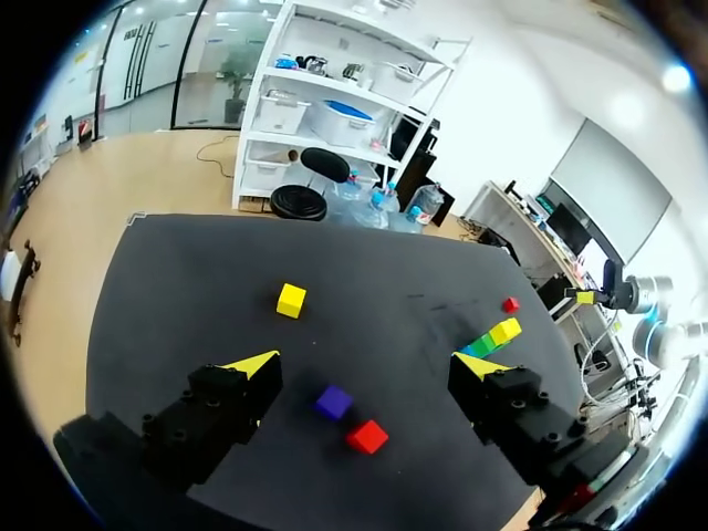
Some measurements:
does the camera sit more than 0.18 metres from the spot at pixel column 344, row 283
yes
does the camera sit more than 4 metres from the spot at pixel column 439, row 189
no
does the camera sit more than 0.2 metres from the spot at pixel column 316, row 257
yes
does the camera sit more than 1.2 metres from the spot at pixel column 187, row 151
yes
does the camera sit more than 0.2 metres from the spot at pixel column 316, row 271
yes
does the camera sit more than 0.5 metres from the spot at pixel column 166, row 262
no
